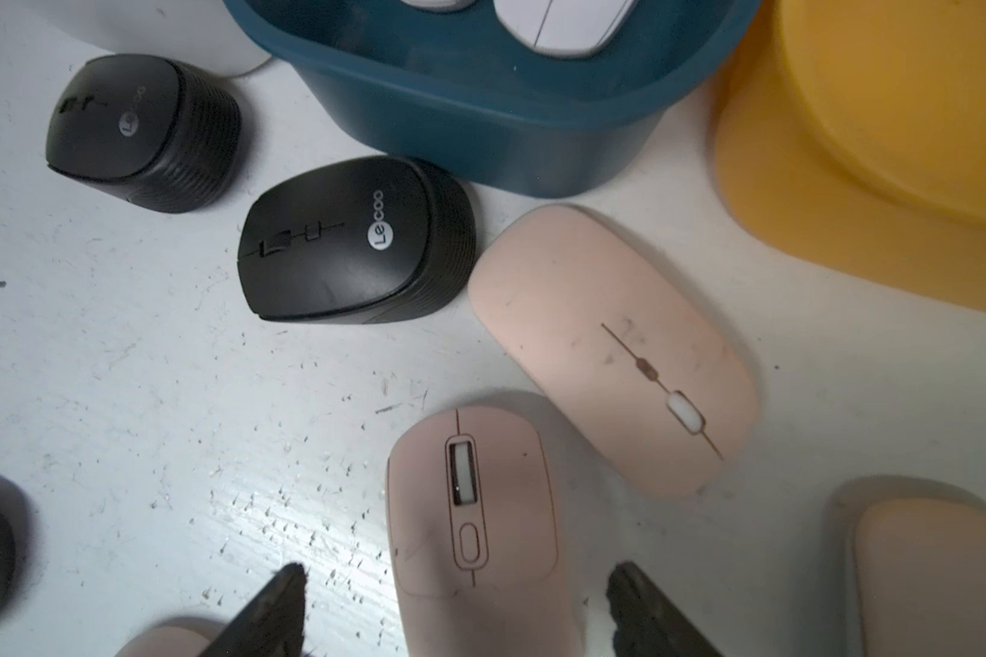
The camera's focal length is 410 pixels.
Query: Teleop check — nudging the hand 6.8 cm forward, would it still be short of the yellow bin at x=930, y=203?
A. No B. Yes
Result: A
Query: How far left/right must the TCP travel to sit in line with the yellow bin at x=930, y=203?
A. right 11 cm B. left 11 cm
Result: A
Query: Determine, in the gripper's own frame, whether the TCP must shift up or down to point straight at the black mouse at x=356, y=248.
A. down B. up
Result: B
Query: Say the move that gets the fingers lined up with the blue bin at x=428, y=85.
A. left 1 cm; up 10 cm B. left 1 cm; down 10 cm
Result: A
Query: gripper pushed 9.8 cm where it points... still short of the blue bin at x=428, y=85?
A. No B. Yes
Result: A
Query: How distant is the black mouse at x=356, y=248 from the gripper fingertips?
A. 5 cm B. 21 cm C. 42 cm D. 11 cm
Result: D
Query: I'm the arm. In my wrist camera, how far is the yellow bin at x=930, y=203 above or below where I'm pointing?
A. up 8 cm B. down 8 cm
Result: A
